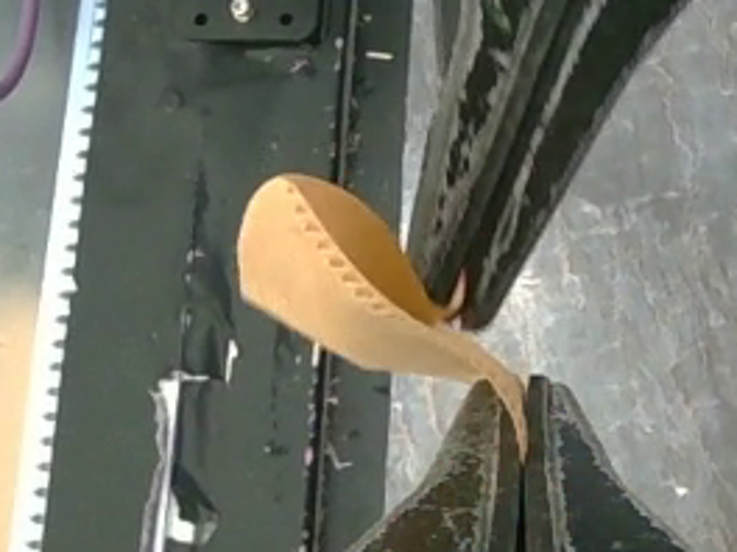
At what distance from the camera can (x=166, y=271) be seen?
0.553 metres

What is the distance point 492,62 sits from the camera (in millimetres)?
124

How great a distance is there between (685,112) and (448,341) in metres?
0.416

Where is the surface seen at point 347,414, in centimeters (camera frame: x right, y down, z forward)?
(-0.7, 6.0, 52.9)

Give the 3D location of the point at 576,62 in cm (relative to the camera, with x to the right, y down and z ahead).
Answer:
(2.2, -2.2, 12.2)

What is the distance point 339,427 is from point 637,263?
0.485 feet

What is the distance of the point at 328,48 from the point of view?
566 mm

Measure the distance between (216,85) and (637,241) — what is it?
0.679 feet

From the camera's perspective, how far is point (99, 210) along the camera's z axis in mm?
566

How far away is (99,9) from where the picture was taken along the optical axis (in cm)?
59.3

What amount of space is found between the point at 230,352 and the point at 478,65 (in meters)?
0.425

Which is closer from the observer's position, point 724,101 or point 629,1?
point 629,1

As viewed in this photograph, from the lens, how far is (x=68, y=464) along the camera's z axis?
54.0cm

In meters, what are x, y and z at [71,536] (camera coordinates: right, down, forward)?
(-0.123, 0.111, 0.533)

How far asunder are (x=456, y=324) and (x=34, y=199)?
46.0cm

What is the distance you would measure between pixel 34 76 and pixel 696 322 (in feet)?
1.077

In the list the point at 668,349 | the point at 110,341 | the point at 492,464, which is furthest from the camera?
the point at 110,341

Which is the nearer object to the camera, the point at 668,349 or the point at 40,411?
the point at 668,349

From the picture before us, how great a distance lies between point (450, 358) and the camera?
0.142m

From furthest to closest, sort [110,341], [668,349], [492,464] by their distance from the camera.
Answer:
[110,341] → [668,349] → [492,464]

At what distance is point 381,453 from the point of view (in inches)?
20.52

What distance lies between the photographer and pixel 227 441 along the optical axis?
0.531m

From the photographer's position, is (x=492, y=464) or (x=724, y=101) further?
(x=724, y=101)
